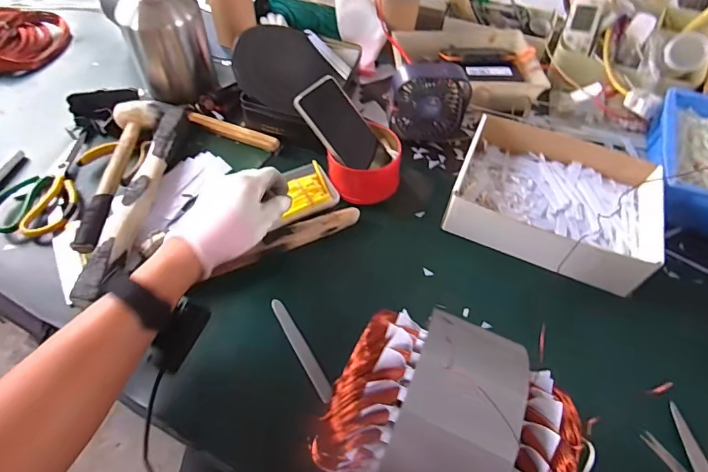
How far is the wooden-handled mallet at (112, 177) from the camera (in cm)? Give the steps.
Endpoints: (144, 100), (70, 246)
Actual size ≈ 23.0 cm
Size in pixels = √((144 − 70)² + (246 − 100)²) = 164 px
Focal length ≈ 430 px
Distance = focal length × actual size / size in pixels = 430 × 23.0 / 164 = 60.3 cm
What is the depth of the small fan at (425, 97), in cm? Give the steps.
Endpoints: (389, 102), (469, 101)
Actual size ≈ 12.4 cm
Size in pixels = √((469 − 389)² + (102 − 101)²) = 80 px
Distance = focal length × actual size / size in pixels = 430 × 12.4 / 80 = 66.7 cm
